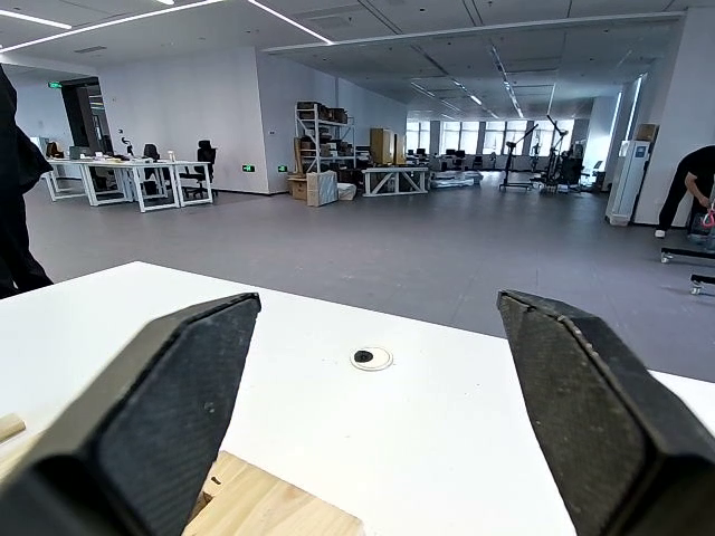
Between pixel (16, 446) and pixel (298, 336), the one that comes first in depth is pixel (16, 446).
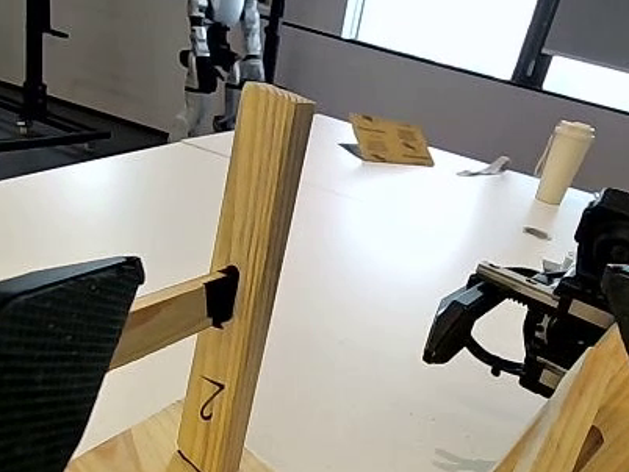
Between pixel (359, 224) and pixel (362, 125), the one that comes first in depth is pixel (359, 224).
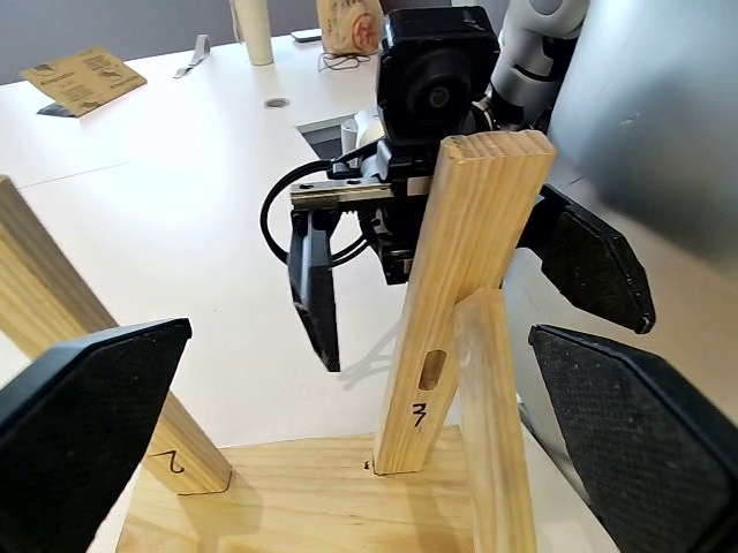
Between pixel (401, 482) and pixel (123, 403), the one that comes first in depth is pixel (123, 403).
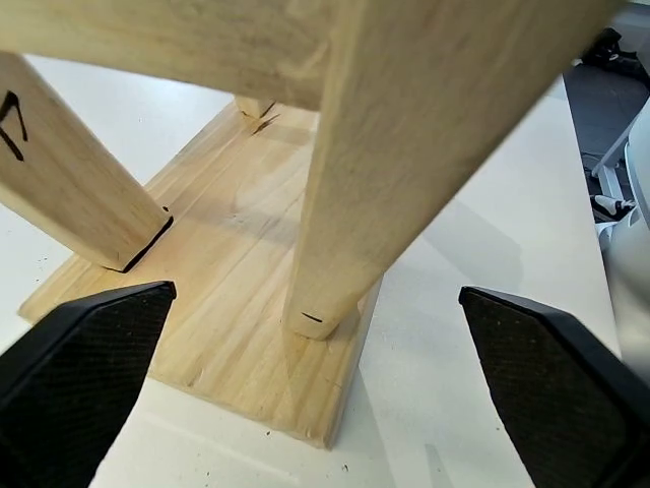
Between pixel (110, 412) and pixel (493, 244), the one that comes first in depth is pixel (110, 412).
